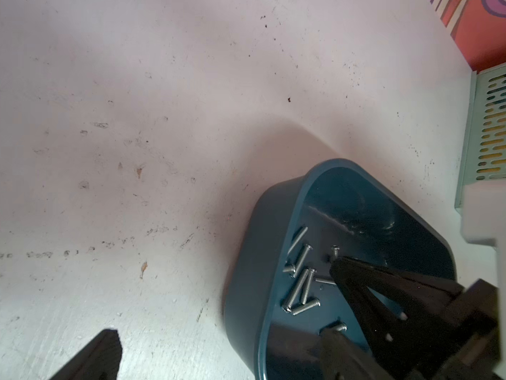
Q1. Sideways adjustment for the screw at [294, 293], in centimeters? Return JSON. Positive means left.
A1. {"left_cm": -7.2}

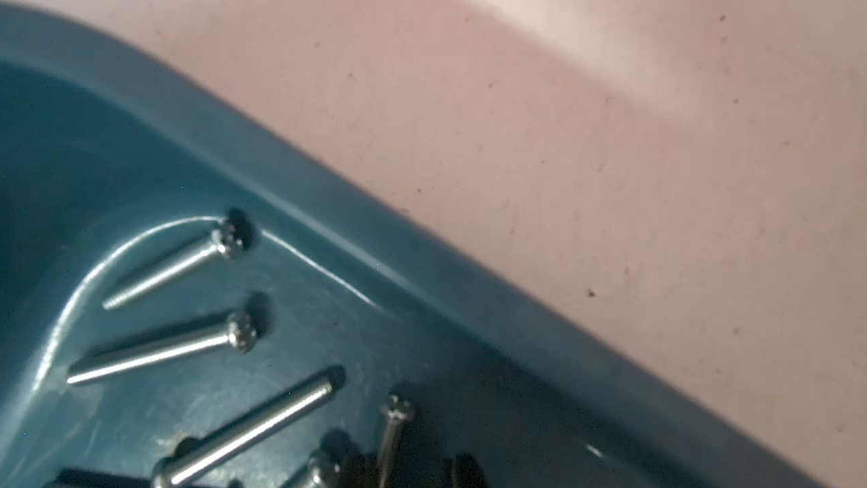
Q2. Sideways adjustment for the pinched screw at [235, 332], in centimeters? Return JSON. Use signs: + is left.
A2. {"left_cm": 4.2}

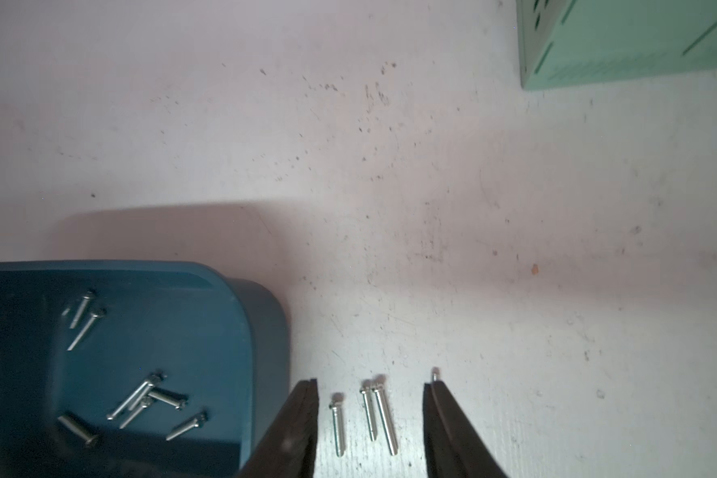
Q3. Sideways adjustment for the short screw at [90, 295], in centimeters? Return JSON. Use signs: + is left.
A3. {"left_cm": 25.6}

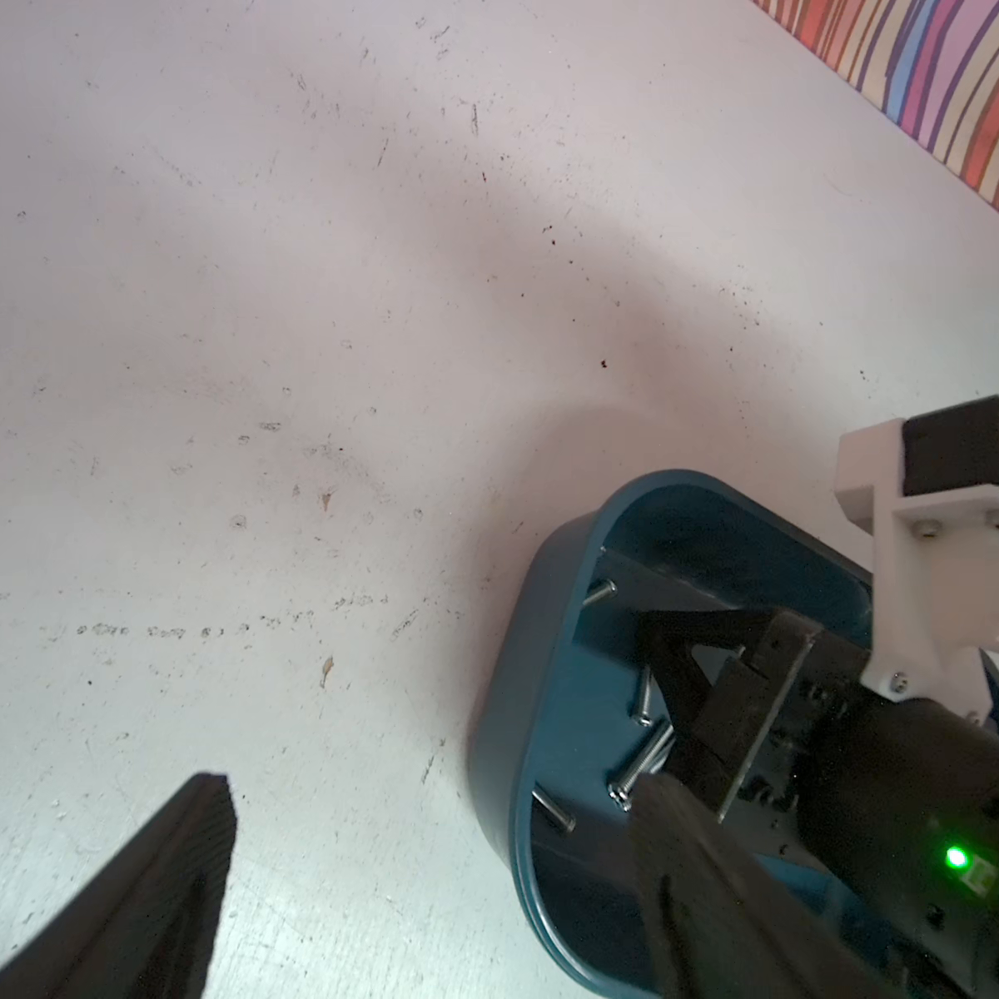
Q4. Sideways adjustment for the screw at [644, 751], in centimeters? Return JSON. Use signs: + is left.
A4. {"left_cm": -10.0}

